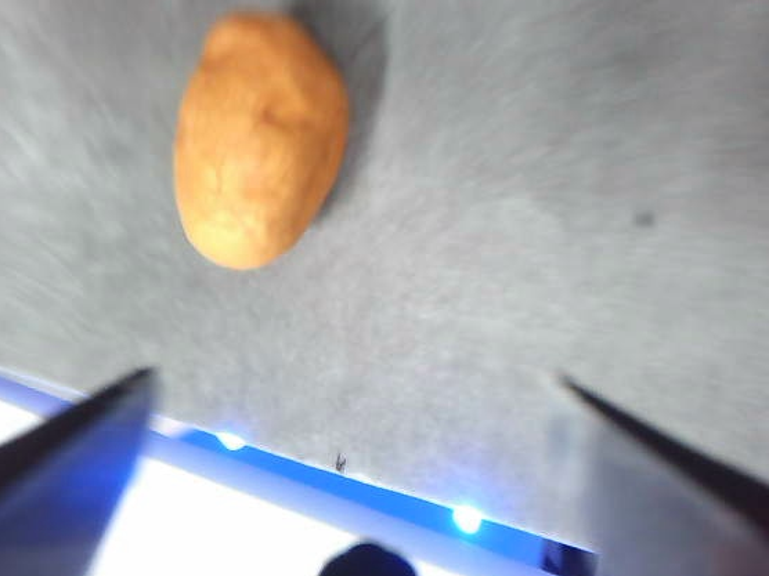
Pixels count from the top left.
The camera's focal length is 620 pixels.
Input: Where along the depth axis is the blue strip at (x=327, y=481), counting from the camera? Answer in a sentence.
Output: The range from the camera to the blue strip at (x=327, y=481) is 289 mm.
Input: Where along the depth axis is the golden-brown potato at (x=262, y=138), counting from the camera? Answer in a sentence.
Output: The range from the camera to the golden-brown potato at (x=262, y=138) is 212 mm.
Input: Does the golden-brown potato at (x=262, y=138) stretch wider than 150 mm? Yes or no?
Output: no
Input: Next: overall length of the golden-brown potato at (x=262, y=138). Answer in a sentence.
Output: The object referred to as the golden-brown potato at (x=262, y=138) is roughly 93 mm long.
